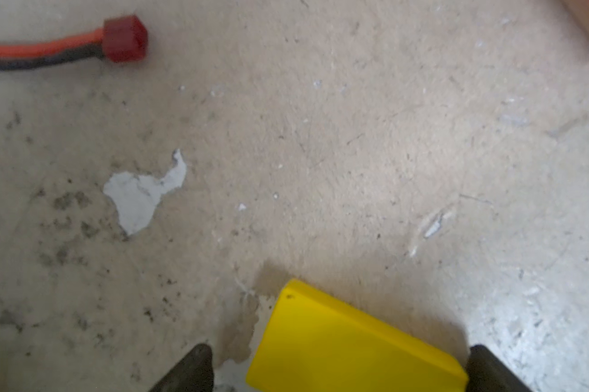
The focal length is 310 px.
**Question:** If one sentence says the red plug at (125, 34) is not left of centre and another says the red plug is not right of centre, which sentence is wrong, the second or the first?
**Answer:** the first

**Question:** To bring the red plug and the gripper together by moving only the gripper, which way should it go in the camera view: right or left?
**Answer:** left

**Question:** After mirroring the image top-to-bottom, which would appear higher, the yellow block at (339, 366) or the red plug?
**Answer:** the yellow block

